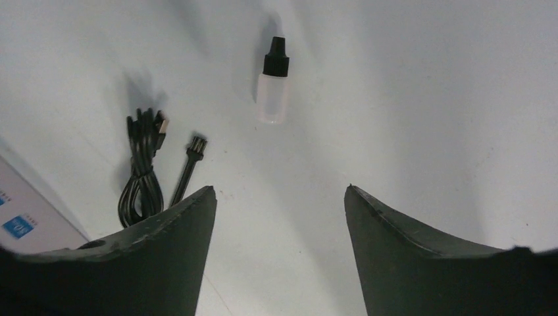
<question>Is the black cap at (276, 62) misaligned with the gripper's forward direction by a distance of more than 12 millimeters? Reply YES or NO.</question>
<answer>YES</answer>
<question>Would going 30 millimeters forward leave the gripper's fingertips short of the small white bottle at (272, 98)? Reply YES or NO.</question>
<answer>YES</answer>
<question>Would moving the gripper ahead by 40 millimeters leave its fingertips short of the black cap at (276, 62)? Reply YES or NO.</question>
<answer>YES</answer>
